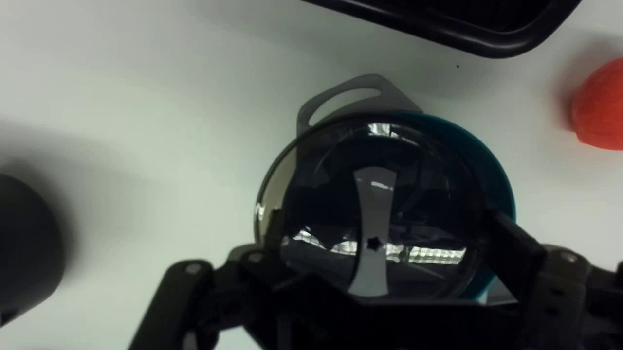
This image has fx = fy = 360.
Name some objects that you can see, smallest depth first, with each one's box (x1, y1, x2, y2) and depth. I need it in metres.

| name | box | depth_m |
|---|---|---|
| red object | [572, 58, 623, 150] | 0.200 |
| black cylinder | [0, 175, 65, 327] | 0.237 |

